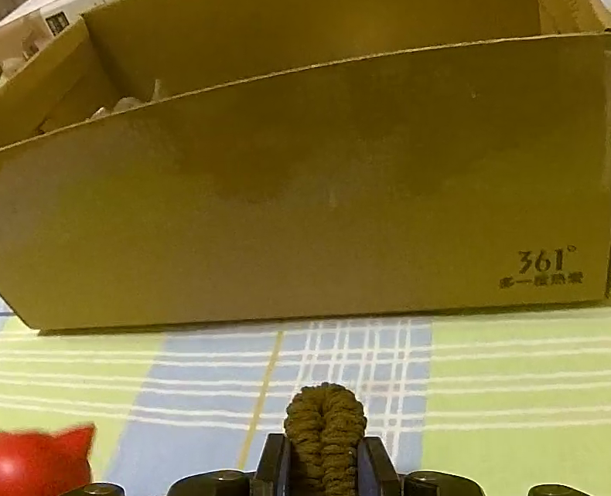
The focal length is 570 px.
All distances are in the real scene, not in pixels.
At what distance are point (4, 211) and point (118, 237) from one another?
0.214 ft

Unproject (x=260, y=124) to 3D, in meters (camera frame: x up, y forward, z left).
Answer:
(0.044, 0.203, 0.016)

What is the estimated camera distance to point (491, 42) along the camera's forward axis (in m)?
0.166

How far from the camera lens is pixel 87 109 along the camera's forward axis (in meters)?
0.405

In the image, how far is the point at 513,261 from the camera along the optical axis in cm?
22.9

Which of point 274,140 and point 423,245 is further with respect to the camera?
point 423,245

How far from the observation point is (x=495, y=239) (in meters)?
0.222

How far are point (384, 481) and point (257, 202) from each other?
0.495 ft

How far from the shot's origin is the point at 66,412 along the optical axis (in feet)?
0.934

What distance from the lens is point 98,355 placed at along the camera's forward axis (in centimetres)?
31.2

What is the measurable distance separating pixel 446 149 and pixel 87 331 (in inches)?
9.46

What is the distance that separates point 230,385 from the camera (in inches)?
10.57

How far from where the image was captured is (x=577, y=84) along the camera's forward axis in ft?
0.553

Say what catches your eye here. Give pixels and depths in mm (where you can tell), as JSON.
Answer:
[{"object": "open cardboard box", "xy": [324, 209], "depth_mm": 227}, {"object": "brown braided hair tie", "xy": [324, 487]}]

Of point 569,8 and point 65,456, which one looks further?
point 569,8

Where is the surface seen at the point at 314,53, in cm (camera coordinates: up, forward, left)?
(14.1, 40.1, -0.6)

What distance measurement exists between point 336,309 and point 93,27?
30.5 cm

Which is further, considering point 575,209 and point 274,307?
point 274,307
